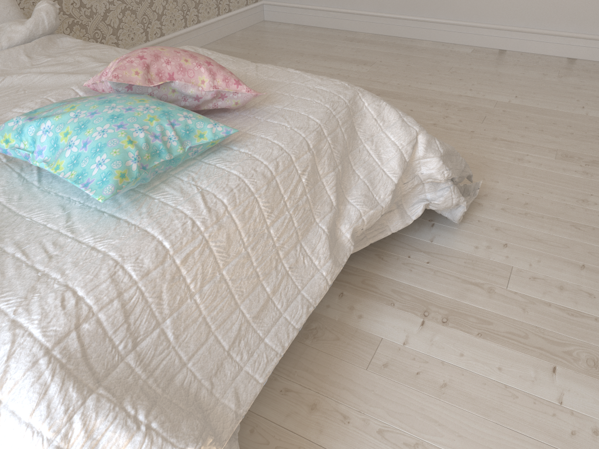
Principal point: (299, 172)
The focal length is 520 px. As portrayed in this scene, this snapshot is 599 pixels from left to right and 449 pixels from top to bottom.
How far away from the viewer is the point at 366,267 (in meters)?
1.57

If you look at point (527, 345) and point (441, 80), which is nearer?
point (527, 345)

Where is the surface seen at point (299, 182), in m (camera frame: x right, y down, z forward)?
(0.00, 0.02, 1.20)

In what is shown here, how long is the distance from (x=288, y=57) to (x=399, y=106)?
1.04 meters

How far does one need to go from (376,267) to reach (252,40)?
2568 mm

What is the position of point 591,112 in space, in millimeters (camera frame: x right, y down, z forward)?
(1443, -297, 2554)

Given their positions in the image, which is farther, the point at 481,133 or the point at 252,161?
the point at 481,133

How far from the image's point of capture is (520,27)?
11.0 ft

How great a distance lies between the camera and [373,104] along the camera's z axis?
150 centimetres

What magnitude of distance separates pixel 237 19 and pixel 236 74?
99.4 inches

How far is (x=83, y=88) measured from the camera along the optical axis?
1417 millimetres

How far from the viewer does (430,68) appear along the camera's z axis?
3165mm

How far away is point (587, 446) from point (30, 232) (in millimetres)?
1179

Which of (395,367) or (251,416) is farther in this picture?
(395,367)

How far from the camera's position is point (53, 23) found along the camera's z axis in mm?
1955

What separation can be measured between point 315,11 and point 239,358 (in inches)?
136

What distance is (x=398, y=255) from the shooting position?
1.62 m

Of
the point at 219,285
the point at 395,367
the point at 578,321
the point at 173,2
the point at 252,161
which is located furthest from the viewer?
the point at 173,2

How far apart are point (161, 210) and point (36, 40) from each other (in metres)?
1.26

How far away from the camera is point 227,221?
3.29ft

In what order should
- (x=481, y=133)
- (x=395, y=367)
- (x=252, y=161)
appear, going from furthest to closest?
(x=481, y=133)
(x=395, y=367)
(x=252, y=161)

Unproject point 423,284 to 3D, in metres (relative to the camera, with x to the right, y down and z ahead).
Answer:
(0.36, 0.33, 1.50)

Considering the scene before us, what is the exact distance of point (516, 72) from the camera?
10.1ft
